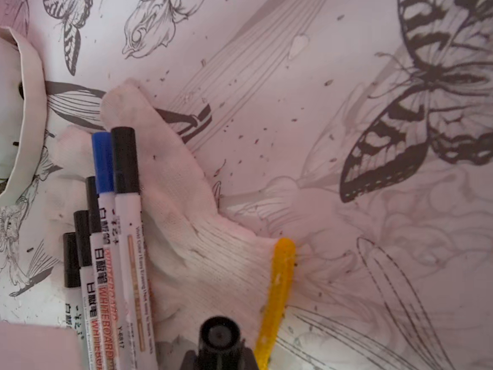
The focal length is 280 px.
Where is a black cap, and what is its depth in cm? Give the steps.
Location: (123, 136)
Endpoints: (122, 126), (127, 192)
Size in pixels = √((127 - 122)² + (192 - 126)²) = 66 px
Real size ≈ 3.4 cm
Depth = focal length · real size / size in pixels = 280 · 3.4 / 66 = 14.4 cm
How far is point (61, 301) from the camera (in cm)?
23.0
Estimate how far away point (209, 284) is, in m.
0.142
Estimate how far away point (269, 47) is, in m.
0.135
